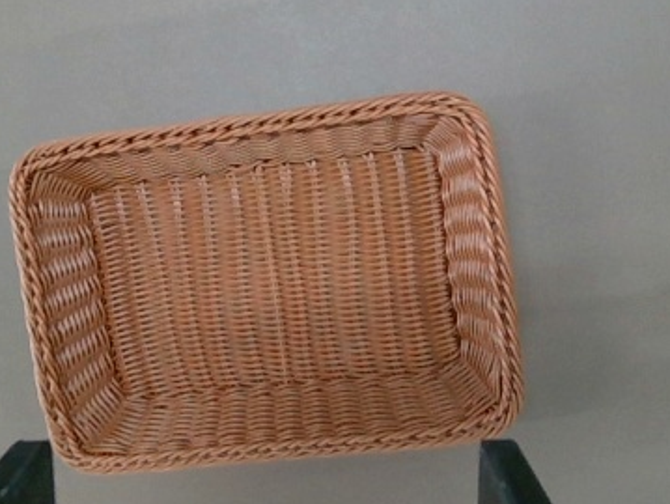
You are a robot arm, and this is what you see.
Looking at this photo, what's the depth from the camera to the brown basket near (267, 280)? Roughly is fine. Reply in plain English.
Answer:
It's about 556 mm away.
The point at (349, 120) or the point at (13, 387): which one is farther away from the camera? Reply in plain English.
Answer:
It would be the point at (13, 387).
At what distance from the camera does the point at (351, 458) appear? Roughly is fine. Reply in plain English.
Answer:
Roughly 580 mm from the viewpoint.
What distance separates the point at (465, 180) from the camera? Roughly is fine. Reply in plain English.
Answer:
Its depth is about 503 mm.
